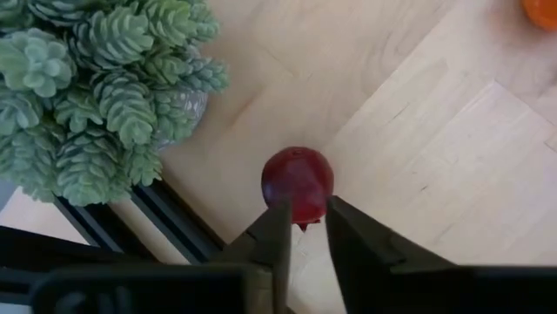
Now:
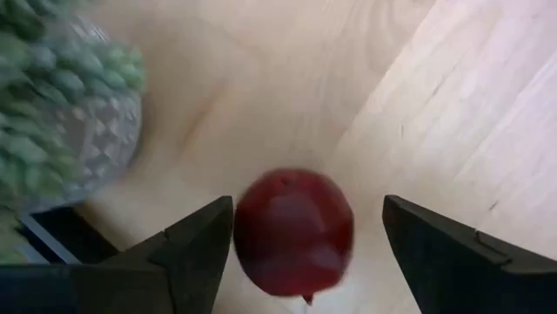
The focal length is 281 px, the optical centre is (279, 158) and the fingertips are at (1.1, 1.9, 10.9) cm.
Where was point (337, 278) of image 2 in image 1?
[320, 213]
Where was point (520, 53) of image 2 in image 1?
[455, 95]
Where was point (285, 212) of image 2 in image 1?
[293, 171]
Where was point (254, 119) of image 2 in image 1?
[280, 114]
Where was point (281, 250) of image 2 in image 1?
[289, 191]
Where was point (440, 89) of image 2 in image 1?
[404, 111]
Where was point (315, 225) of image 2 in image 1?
[310, 180]
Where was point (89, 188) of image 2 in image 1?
[171, 143]
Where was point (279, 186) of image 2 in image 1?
[293, 156]
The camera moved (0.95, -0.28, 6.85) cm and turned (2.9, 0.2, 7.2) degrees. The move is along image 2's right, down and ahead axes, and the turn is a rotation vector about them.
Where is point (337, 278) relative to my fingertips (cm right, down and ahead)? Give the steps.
In image 1: (320, 213)
Lens distortion: small
Without the rotation = (320, 213) rotated by (-2.9, -0.2, -7.2) degrees = (327, 222)
Disparity in y = 222 - 278 = -56 px
Pixels from centre = 222 - 158 = 64 px
Depth = (focal length * move down - pixels from centre * move ahead) / disparity = (281 * (-0.28) - 64 * 6.85) / (-56) = (-78.68 - 438.4) / (-56) = -517.08 / (-56) = 9.2 cm
Right of the camera = (x - centre x) * depth / focal length = (337 - 279) * 9.2 / 281 = 1.9 cm
Down from the camera = (y - centre y) * depth / focal length = (278 - 158) * 9.2 / 281 = 3.9 cm
Offset = (right, down, depth) - fingertips = (1.9, 3.9, 9.2) - (1.1, 1.9, 10.9) = (0.8, 2.0, -1.7) cm
Between the fingers? maybe
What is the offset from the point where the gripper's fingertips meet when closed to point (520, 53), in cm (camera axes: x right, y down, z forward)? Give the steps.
In image 1: (455, 95)
Lens distortion: small
Without the rotation = (455, 95) rotated by (-2.9, -0.2, -7.2) degrees = (443, 89)
Disparity in x = 443 - 520 = -77 px
Pixels from centre = 443 - 279 = 164 px
Depth = (focal length * move right - pixels from centre * move ahead) / disparity = (281 * 0.95 - 164 * 6.85) / (-77) = (266.95 - 1123.4) / (-77) = -856.45 / (-77) = 11.1 cm
Right of the camera: about 9.7 cm
Down from the camera: about -4.2 cm
Offset = (right, down, depth) - fingertips = (9.7, -4.2, 11.1) - (1.1, 1.9, 10.9) = (8.6, -6.1, 0.2) cm
Between the fingers? no
